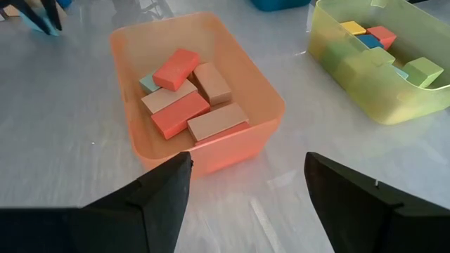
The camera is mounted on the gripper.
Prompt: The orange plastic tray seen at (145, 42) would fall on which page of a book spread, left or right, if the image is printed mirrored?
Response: right

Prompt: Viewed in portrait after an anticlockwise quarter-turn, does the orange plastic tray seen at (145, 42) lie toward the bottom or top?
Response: bottom

